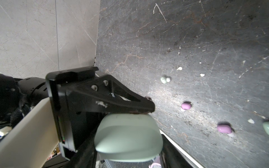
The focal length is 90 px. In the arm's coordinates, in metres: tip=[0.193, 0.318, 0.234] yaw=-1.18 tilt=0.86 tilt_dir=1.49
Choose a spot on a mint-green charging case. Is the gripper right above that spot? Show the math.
Mint-green charging case: pixel (128, 138)
Going straight down, the gripper lands at: (127, 137)
Gap right in the picture: about 0.013 m
Gap up in the picture: about 0.012 m
Picture right, in the arm's axes = (cos(yaw), sin(yaw)) = (cos(-1.18), sin(-1.18)) = (0.381, -0.925)
Picture up, in the arm's axes = (-sin(yaw), cos(yaw)) = (0.925, 0.381)
Move = gap right * picture right + gap up * picture up = 0.013 * (0.381, -0.925) + 0.012 * (0.925, 0.381) = (0.016, -0.007) m
Target = tip + move = (0.193, 0.318) + (0.016, -0.007) = (0.209, 0.311) m
Length of the move = sqrt(0.016^2 + (-0.007)^2) = 0.017 m
Lined up (within 0.02 m)? 0.017 < 0.02, so yes
